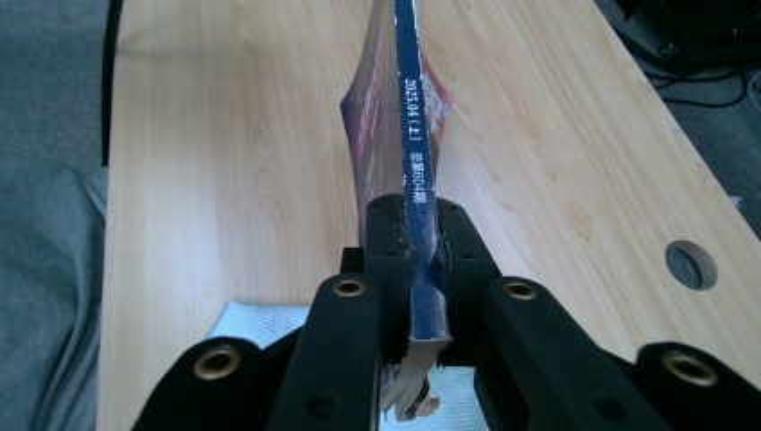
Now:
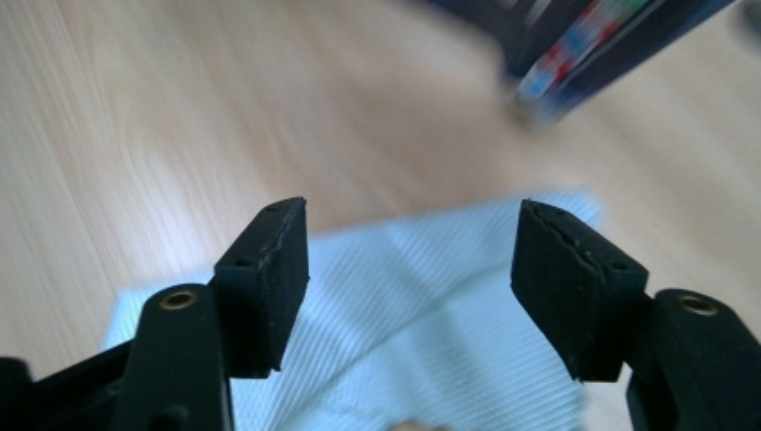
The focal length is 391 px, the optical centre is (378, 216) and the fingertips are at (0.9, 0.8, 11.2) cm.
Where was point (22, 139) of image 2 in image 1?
[201, 197]
